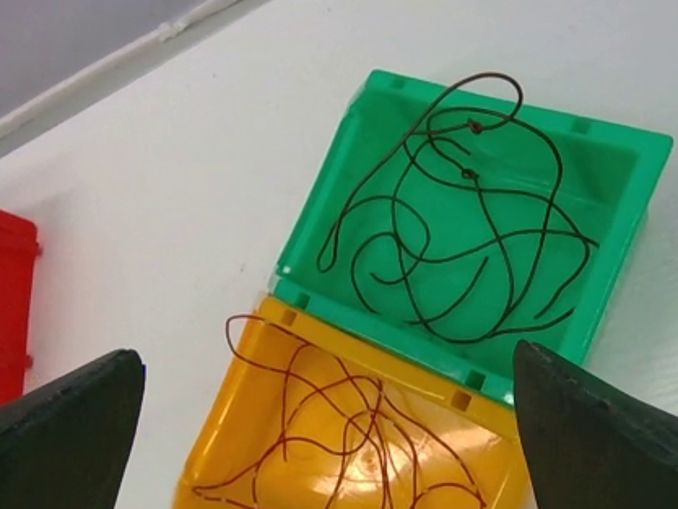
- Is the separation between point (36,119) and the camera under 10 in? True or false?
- false
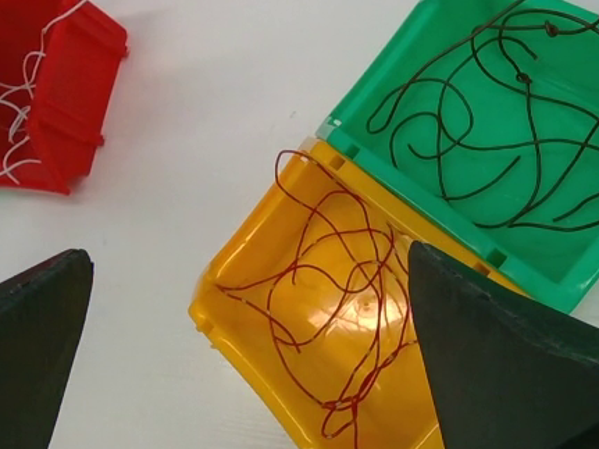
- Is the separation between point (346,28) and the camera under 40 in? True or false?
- true
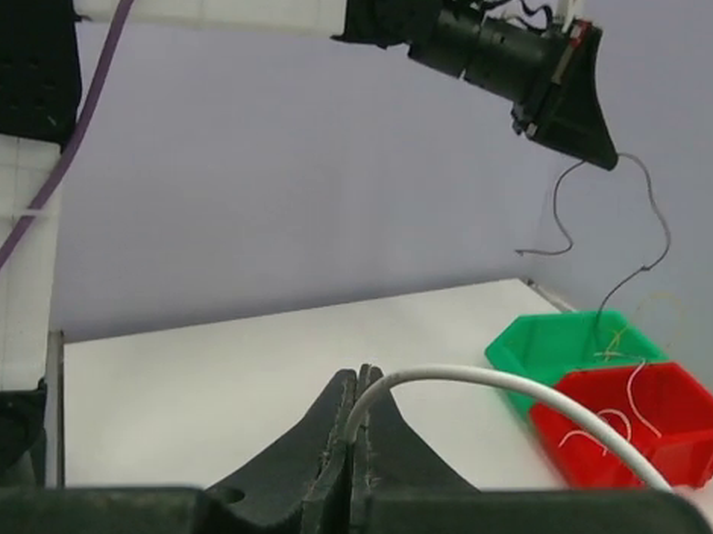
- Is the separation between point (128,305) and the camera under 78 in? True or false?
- true
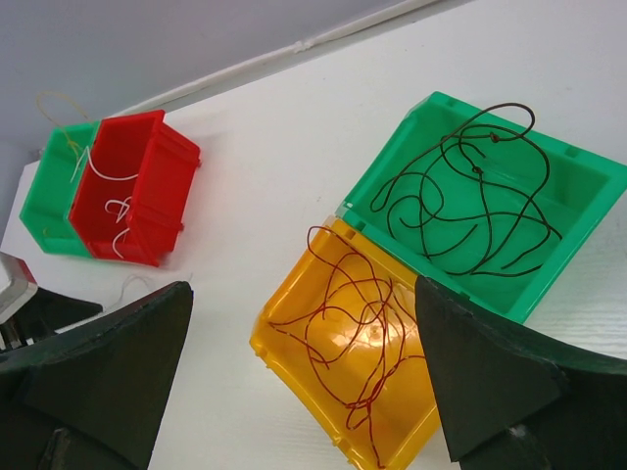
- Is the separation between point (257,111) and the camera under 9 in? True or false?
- false
